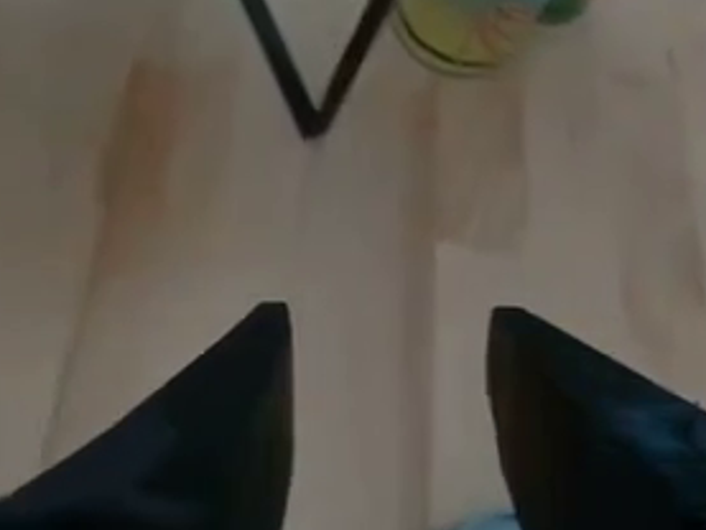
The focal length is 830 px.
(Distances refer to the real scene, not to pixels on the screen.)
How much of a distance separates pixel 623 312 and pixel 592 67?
140 millimetres

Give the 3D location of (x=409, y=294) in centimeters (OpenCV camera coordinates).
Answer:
(2.3, 1.2, 34.7)

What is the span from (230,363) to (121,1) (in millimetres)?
319

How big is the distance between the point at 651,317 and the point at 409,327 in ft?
0.394

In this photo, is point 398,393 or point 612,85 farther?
point 612,85

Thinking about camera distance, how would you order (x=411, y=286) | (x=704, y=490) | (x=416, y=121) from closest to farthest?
(x=704, y=490), (x=411, y=286), (x=416, y=121)

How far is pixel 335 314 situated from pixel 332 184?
0.197ft

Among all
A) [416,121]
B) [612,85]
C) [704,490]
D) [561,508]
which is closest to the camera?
[704,490]

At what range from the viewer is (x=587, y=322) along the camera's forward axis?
1.210 ft

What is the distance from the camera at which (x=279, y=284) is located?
331 mm

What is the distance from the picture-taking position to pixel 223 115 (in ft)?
1.163

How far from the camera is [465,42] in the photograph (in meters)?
0.380

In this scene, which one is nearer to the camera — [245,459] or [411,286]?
[245,459]

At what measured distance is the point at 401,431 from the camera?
32.1 cm

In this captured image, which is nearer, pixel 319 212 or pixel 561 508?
pixel 561 508

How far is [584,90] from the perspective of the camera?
42.9 cm

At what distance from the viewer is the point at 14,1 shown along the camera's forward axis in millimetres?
346

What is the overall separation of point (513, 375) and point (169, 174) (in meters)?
0.261

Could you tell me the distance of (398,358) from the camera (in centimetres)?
33.4

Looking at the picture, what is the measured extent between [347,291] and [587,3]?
228 mm

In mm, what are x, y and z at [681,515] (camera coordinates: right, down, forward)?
(24, 19, 63)

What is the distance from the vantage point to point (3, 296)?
29.5cm

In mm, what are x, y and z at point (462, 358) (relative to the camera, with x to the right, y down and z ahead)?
(45, 38, 343)
